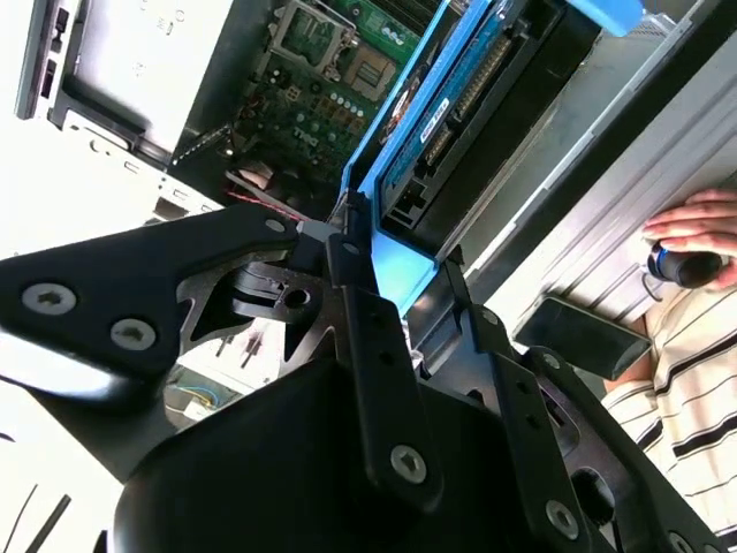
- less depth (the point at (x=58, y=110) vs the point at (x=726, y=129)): the point at (x=58, y=110)
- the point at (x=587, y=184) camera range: 30.4 centimetres
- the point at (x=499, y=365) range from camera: 9.7 centimetres
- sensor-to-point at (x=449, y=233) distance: 14.3 centimetres
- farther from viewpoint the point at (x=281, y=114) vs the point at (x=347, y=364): the point at (x=281, y=114)
